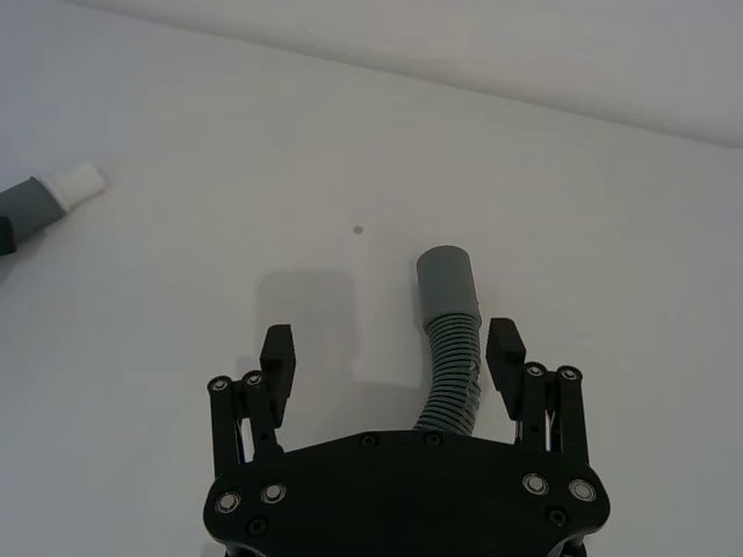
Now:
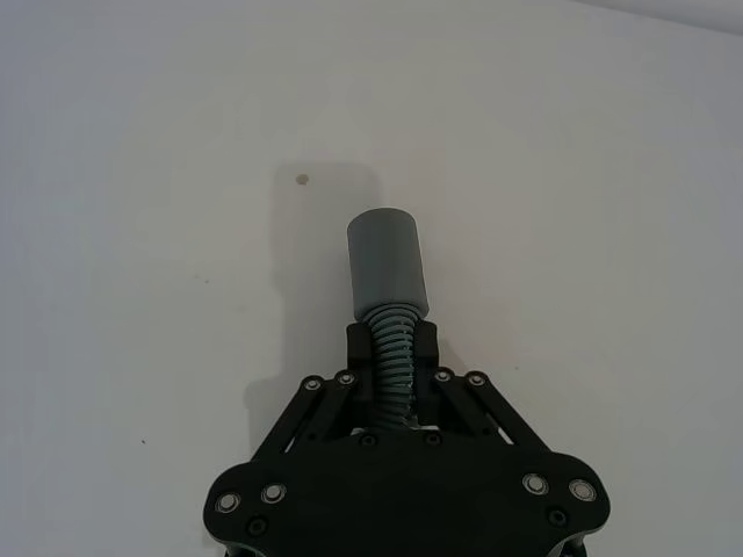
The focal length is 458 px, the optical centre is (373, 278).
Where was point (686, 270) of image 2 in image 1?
[666, 309]
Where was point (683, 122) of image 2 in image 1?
[654, 203]
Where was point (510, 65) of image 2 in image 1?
[522, 160]
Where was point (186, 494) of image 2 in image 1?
hidden
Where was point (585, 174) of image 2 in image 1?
[584, 238]
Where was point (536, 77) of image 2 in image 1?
[543, 168]
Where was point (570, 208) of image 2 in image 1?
[575, 262]
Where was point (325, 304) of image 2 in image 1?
[391, 327]
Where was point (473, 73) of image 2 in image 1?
[495, 165]
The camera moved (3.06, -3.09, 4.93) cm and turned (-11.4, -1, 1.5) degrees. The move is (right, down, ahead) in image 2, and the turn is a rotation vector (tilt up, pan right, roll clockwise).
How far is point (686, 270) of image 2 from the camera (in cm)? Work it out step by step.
Same point in image 1: (666, 309)
Lens distortion: small
Without the rotation = (666, 309) rotated by (11.4, 1, -1.5) degrees = (679, 209)
Parallax in y = 209 - 270 = -61 px
Pixels from centre = 209 - 278 = -69 px
Depth = (focal length * move down - pixels from centre * move ahead) / parallax = (458 * (-3.09) - (-69) * 4.93) / (-61) = (-1415.22 - (-340.17)) / (-61) = -1075.05 / (-61) = 17.6 cm
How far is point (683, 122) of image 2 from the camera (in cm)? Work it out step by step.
Same point in image 1: (654, 203)
Lens distortion: small
Without the rotation = (654, 203) rotated by (11.4, 1, -1.5) degrees = (678, 95)
Parallax in y = 95 - 122 = -27 px
Pixels from centre = 95 - 278 = -183 px
Depth = (focal length * move down - pixels from centre * move ahead) / parallax = (458 * (-3.09) - (-183) * 4.93) / (-27) = (-1415.22 - (-902.19)) / (-27) = -513.03 / (-27) = 19.0 cm
